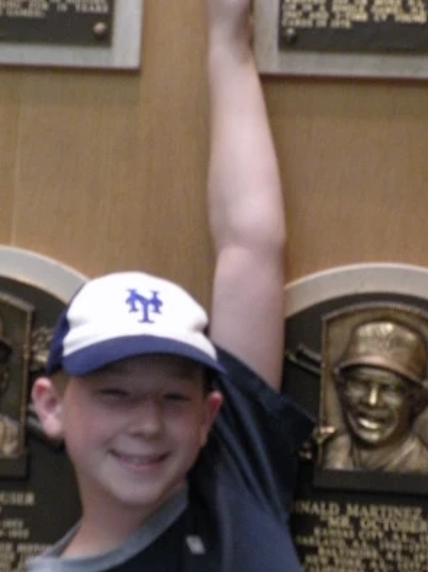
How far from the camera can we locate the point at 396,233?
9.20 feet

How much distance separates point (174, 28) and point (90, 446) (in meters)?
0.84

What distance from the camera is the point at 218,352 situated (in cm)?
265

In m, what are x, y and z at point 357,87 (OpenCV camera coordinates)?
(0.24, -0.34, 2.82)

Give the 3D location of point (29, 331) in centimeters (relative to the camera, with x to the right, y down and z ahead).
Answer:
(-31, 8, 284)

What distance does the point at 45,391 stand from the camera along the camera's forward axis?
2.50m

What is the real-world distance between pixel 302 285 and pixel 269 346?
0.15 m

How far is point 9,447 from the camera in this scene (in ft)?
9.33

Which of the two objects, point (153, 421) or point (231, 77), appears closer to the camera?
point (153, 421)

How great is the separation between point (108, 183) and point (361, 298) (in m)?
0.49

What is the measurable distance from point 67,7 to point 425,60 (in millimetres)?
620

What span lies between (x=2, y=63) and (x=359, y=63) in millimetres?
621

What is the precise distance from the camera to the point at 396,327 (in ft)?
9.01

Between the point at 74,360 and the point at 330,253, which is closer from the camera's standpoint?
the point at 74,360

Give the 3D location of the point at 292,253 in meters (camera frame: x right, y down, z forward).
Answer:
(0.13, -0.06, 2.82)

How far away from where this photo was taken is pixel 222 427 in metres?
2.61

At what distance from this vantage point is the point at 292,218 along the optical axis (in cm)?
283

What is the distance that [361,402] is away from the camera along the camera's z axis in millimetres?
2737

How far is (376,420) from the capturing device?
2.74 m

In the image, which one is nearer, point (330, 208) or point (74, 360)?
point (74, 360)

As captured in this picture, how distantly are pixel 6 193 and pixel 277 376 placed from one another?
59 cm
